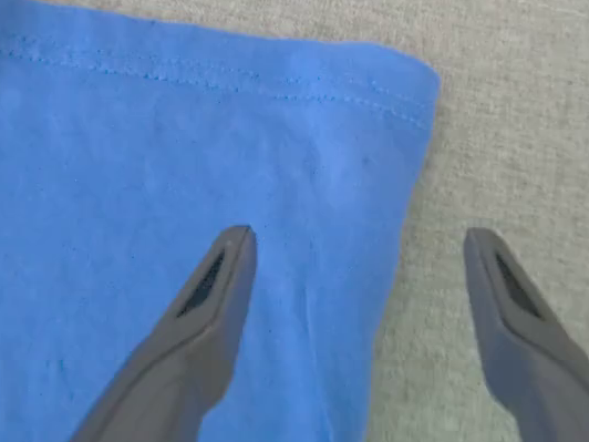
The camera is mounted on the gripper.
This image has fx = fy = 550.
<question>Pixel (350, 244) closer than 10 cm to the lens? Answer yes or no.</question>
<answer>no</answer>
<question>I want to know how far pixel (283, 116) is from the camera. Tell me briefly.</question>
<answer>Pixel (283, 116) is at a depth of 15.6 cm.</answer>
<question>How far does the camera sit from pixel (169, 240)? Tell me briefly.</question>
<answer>The camera's distance to pixel (169, 240) comes out to 14.6 cm.</answer>
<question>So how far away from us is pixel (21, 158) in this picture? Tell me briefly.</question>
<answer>The camera's distance to pixel (21, 158) comes out to 15.0 cm.</answer>
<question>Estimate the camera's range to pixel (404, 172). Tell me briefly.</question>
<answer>The distance from the camera to pixel (404, 172) is 15.1 cm.</answer>
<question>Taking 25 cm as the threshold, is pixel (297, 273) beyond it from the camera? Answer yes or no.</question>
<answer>no</answer>
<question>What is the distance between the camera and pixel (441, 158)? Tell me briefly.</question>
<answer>In camera coordinates, pixel (441, 158) has a depth of 15.7 cm.</answer>
